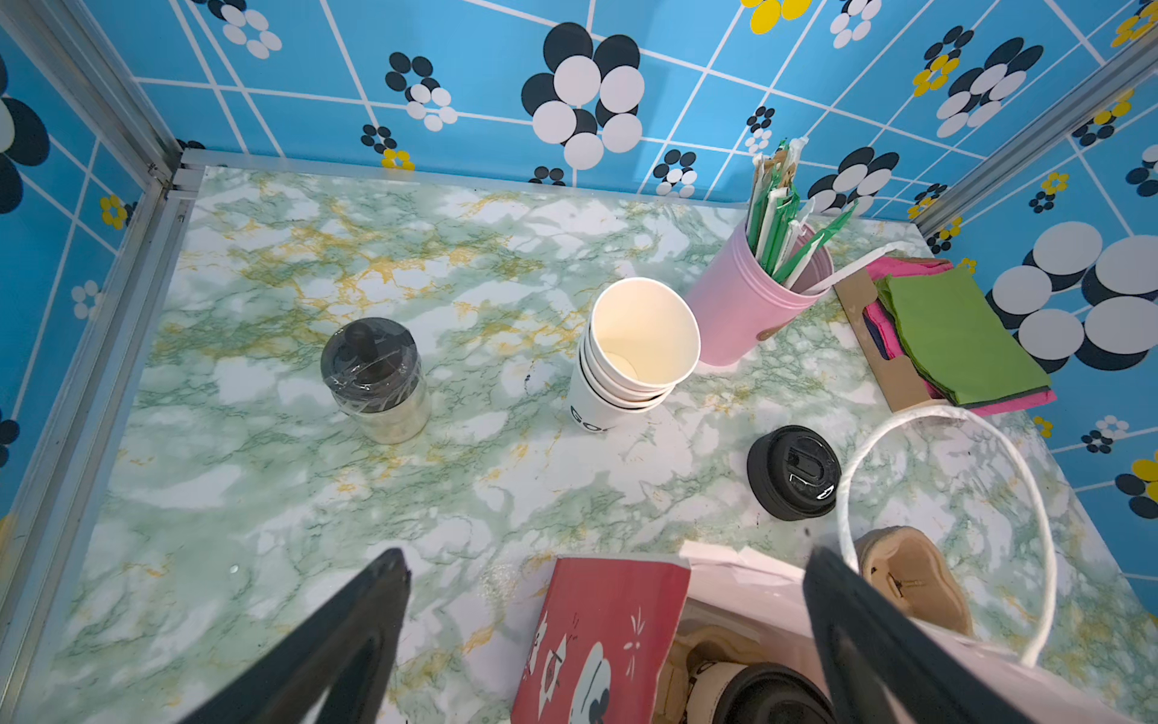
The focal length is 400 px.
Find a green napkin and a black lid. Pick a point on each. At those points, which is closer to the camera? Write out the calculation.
Green napkin: pixel (962, 350), depth: about 56.4 cm
Black lid: pixel (794, 466), depth: about 42.0 cm
Compare the depths: 42.0 < 56.4
Closer to the camera: black lid
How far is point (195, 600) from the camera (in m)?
0.29
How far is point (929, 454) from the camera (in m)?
0.55
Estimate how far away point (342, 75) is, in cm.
42.5
